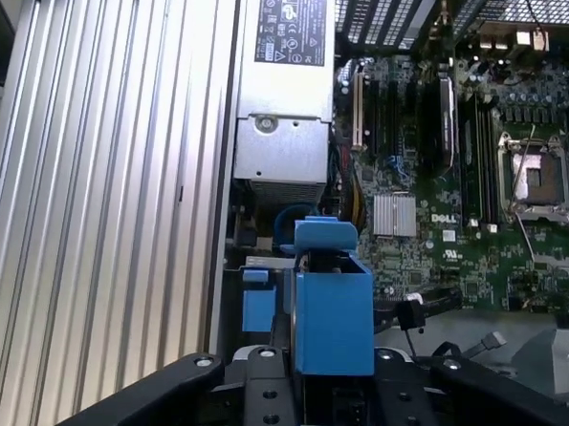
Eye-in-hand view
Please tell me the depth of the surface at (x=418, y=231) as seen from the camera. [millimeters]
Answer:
About 391 millimeters.
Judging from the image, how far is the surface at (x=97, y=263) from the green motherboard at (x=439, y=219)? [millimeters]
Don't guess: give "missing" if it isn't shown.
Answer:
368 millimeters or so.
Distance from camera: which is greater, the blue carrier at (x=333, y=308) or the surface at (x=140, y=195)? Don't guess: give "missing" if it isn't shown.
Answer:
The surface at (x=140, y=195) sits farther back.
